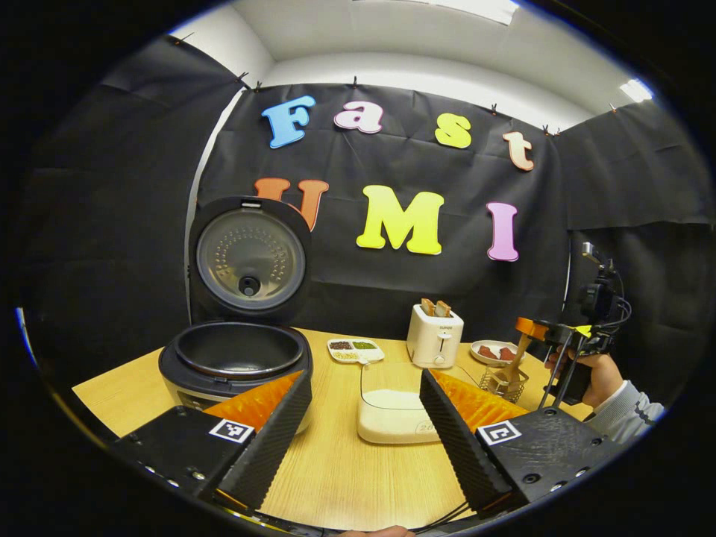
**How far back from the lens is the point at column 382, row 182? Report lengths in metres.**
Approx. 0.869 m.

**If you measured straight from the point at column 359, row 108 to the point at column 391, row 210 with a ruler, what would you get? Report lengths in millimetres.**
Approx. 588 mm.

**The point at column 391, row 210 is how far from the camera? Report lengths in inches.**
Approx. 34.3 in.

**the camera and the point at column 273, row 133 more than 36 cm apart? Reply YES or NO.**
YES.

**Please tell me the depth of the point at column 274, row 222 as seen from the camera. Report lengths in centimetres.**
Approx. 34.5 cm.

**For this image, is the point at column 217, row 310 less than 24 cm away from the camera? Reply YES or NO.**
NO.

